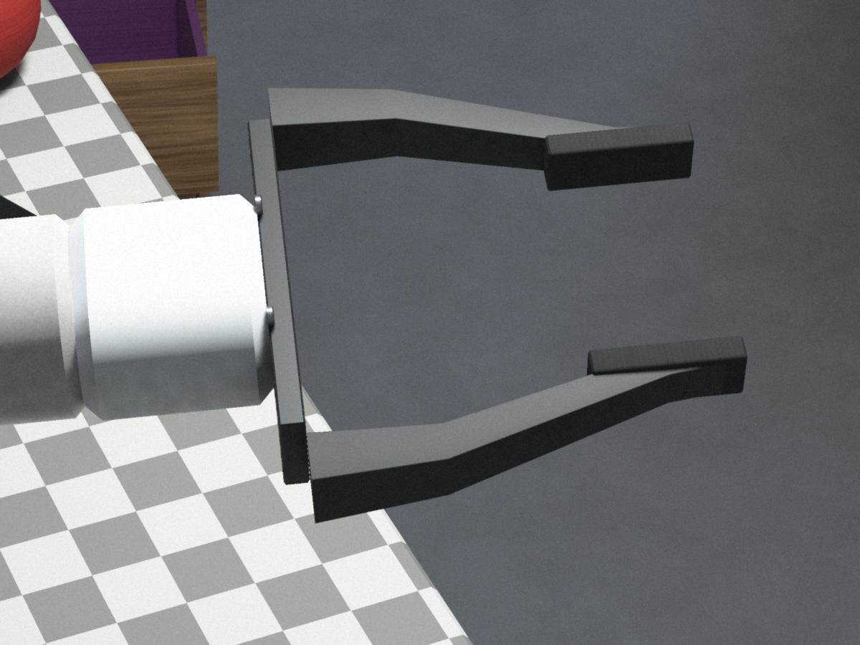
How far away from the viewer does the surface at (572, 372) sit?
Approximately 2286 mm
Which has the larger depth value, the surface at (61, 608) or the surface at (524, 458)?
The surface at (61, 608)
I'm trying to figure out if the surface at (161, 420) or the surface at (92, 319) is closer to the camera. Which?
The surface at (92, 319)
